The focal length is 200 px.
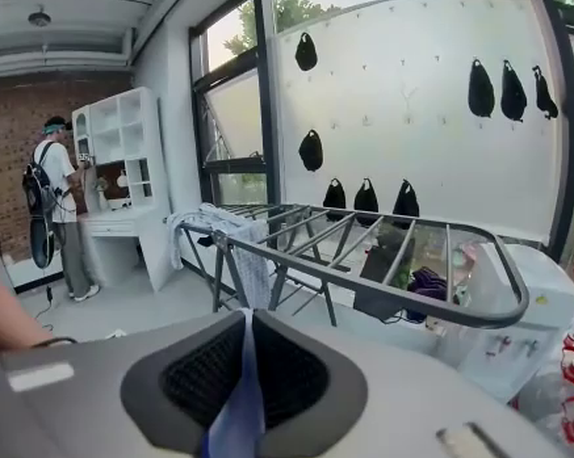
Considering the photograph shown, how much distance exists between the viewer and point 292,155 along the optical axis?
1330 millimetres

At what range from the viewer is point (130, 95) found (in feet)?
4.11

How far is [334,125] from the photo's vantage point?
1.11 meters

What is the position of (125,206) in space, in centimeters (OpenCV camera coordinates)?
(-174.2, -22.2, 171.7)

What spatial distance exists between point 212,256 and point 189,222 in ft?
3.27

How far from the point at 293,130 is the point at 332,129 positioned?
0.927 feet

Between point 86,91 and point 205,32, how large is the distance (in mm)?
1674

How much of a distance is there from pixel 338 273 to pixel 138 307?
1780mm

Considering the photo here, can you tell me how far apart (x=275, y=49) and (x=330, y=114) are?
655 mm

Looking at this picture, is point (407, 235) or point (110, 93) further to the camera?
point (110, 93)

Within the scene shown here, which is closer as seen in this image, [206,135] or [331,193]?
[331,193]

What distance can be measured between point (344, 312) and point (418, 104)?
1134 millimetres

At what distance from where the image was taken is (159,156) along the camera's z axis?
166.1cm

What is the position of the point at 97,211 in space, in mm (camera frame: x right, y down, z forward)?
(-2014, -152, 1553)

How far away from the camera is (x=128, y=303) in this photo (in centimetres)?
137.8

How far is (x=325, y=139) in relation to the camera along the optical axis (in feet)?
3.83

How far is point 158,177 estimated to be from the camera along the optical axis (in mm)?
1656

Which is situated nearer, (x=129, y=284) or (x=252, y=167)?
(x=252, y=167)

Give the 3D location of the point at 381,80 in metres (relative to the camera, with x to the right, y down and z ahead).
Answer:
(0.534, -0.768, 0.873)

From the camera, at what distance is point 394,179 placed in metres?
1.03

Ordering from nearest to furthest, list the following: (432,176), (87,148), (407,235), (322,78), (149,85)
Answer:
(407,235) → (432,176) → (322,78) → (87,148) → (149,85)

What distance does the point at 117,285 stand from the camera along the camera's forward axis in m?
1.59

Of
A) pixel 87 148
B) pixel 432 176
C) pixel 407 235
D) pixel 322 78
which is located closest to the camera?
pixel 407 235
